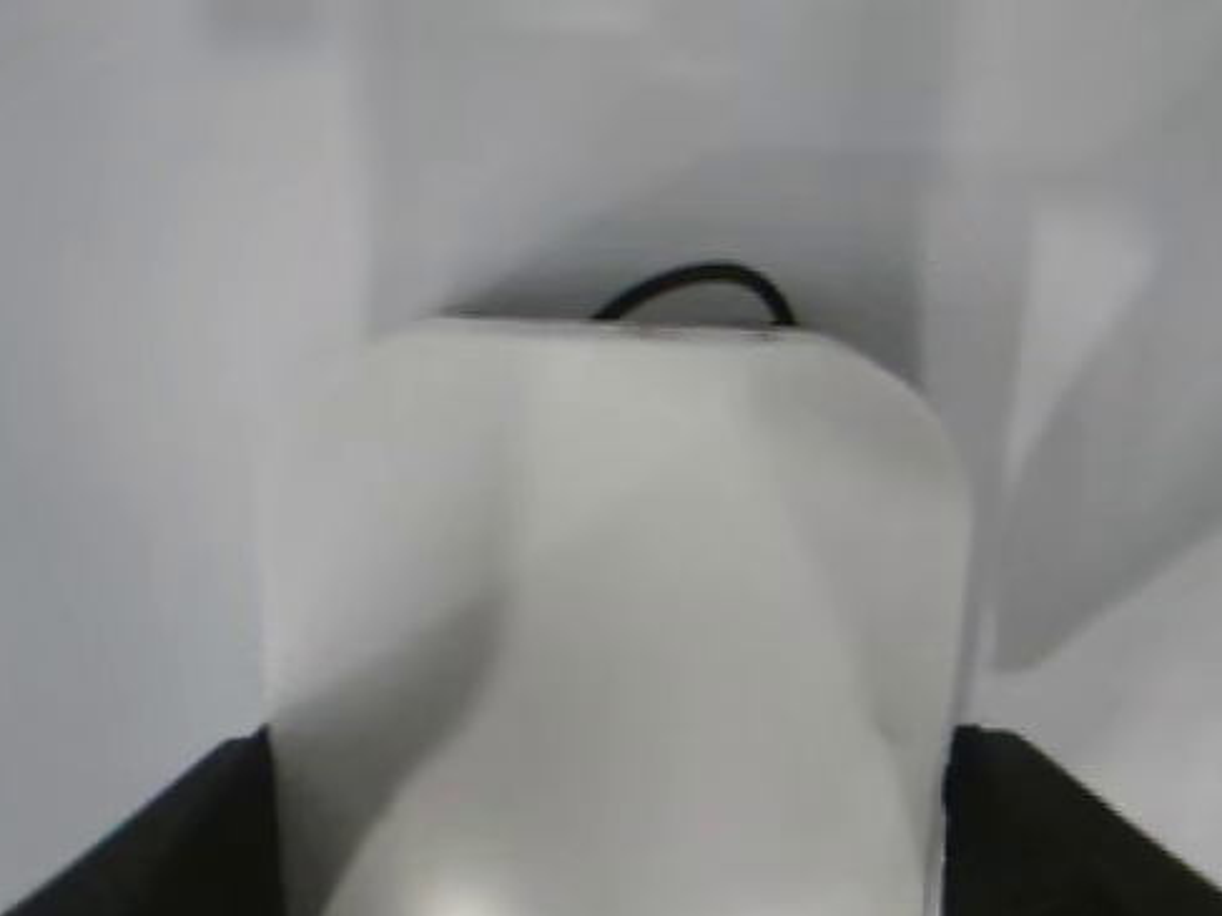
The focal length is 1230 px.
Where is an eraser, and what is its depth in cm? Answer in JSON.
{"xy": [621, 751], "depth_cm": 11.0}
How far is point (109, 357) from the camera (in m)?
0.14
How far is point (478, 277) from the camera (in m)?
0.13
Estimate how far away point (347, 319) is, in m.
0.14
